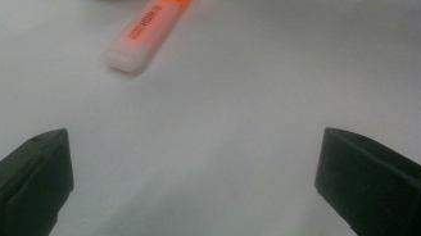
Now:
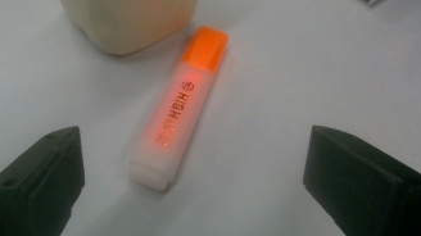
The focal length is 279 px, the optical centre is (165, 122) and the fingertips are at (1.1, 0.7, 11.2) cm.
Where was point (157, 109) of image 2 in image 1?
[131, 22]
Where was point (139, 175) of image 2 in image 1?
[115, 59]
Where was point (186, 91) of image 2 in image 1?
[155, 11]
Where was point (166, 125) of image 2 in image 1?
[137, 28]
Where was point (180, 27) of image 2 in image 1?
out of view
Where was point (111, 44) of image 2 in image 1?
out of view
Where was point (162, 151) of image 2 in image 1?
[132, 43]
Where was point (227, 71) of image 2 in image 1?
[193, 8]
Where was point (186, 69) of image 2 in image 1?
out of view
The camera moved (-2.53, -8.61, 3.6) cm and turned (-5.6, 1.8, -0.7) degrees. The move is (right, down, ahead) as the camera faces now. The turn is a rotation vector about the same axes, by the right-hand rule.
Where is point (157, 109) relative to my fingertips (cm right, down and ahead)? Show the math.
Same point in image 1: (131, 22)
Lens distortion: small
Corrected for the turn = (131, 22) rotated by (5.6, -1.8, 0.7) degrees = (122, -11)
Disparity in y = -11 - 109 = -120 px
Pixels from centre = -11 - 122 = -133 px
Depth = (focal length * move down - pixels from centre * move ahead) / disparity = (279 * (-8.61) - (-133) * 3.6) / (-120) = (-2402.19 - (-478.8)) / (-120) = -1923.39 / (-120) = 16.0 cm
Right of the camera = (x - centre x) * depth / focal length = (157 - 165) * 16.0 / 279 = -0.5 cm
Down from the camera = (y - centre y) * depth / focal length = (109 - 122) * 16.0 / 279 = -0.7 cm
Offset = (right, down, depth) - fingertips = (-0.5, -0.7, 16.0) - (1.1, 0.7, 11.2) = (-1.6, -1.4, 4.8) cm
Between the fingers? no
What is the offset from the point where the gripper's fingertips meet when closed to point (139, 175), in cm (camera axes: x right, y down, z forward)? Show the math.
Same point in image 1: (115, 59)
Lens distortion: small
Corrected for the turn = (115, 59) rotated by (5.6, -1.8, 0.7) degrees = (105, 28)
Disparity in y = 28 - 175 = -147 px
Pixels from centre = 28 - 122 = -94 px
Depth = (focal length * move down - pixels from centre * move ahead) / disparity = (279 * (-8.61) - (-94) * 3.6) / (-147) = (-2402.19 - (-338.4)) / (-147) = -2063.79 / (-147) = 14.0 cm
Right of the camera = (x - centre x) * depth / focal length = (139 - 165) * 14.0 / 279 = -1.3 cm
Down from the camera = (y - centre y) * depth / focal length = (175 - 122) * 14.0 / 279 = 2.7 cm
Offset = (right, down, depth) - fingertips = (-1.3, 2.7, 14.0) - (1.1, 0.7, 11.2) = (-2.4, 2.0, 2.8) cm
Between the fingers? no
